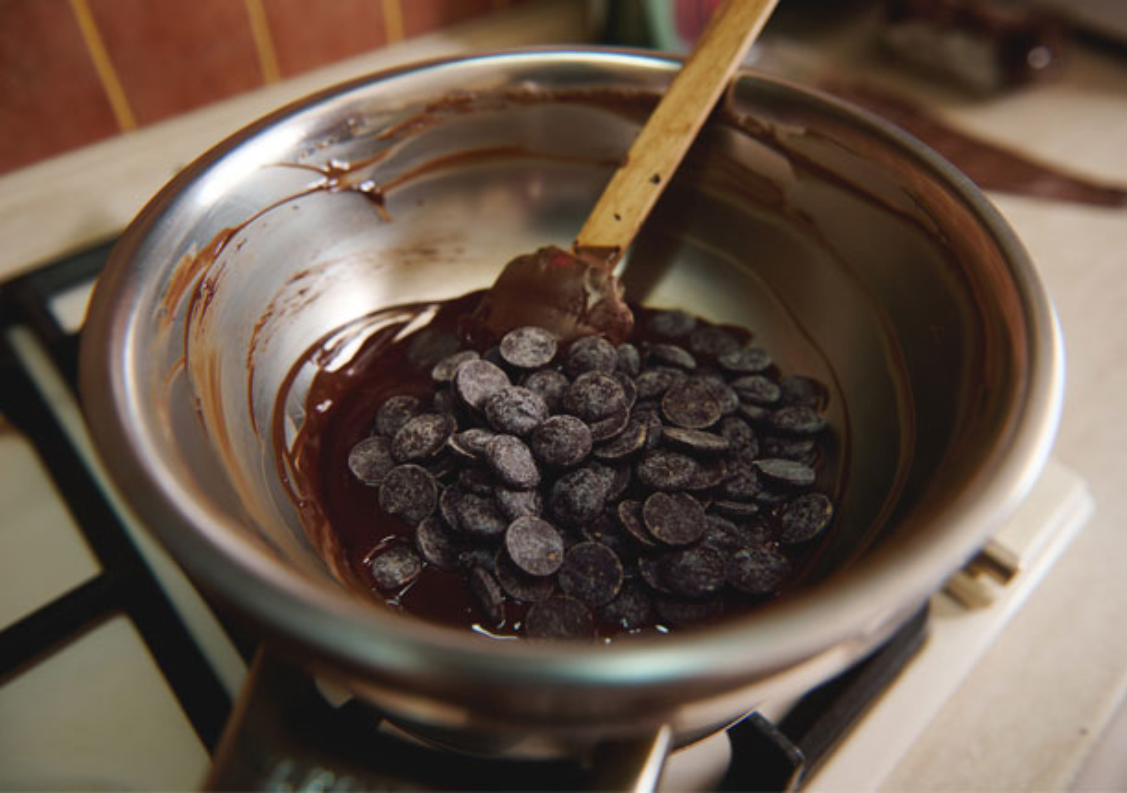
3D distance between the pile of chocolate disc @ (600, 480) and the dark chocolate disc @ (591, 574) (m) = 0.026
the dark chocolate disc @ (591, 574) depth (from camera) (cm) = 25.1
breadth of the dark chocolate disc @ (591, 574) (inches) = 0.6
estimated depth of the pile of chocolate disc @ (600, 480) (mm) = 264
